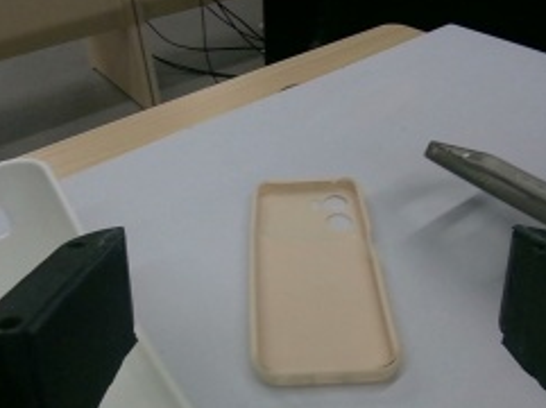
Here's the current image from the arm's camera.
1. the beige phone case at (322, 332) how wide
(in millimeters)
85 mm
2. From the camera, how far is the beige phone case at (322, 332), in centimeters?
29.0 cm
